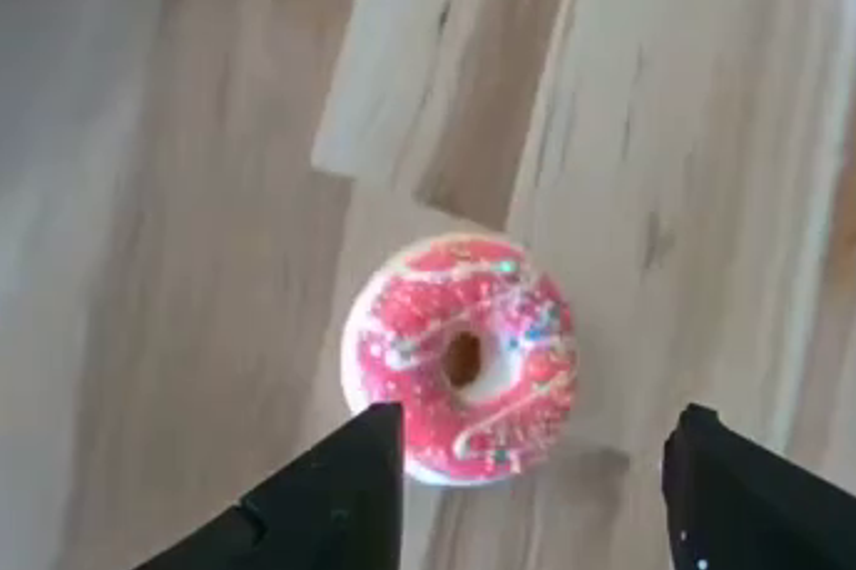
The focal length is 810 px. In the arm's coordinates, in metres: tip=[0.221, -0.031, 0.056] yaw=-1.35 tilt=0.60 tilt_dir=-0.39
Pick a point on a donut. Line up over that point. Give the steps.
Donut: at (459, 359)
Spot straight below the gripper: (451, 440)
Offset right in the image ≈ 0.002 m
Offset up in the image ≈ 0.015 m
Image right, in the arm's axes = (cos(yaw), sin(yaw)) = (cos(-1.35), sin(-1.35)) = (0.219, -0.976)
Image up, in the arm's axes = (-sin(yaw), cos(yaw)) = (0.976, 0.219)
Move = offset right * image right + offset up * image up = 0.002 * (0.219, -0.976) + 0.015 * (0.976, 0.219) = (0.015, 0.001) m
Target = tip + move = (0.221, -0.031) + (0.015, 0.001) = (0.236, -0.030) m
Distance to move = sqrt(0.015^2 + 0.001^2) = 0.015 m
Lined up before the move (within 0.02 m)? 0.015 < 0.02, so yes
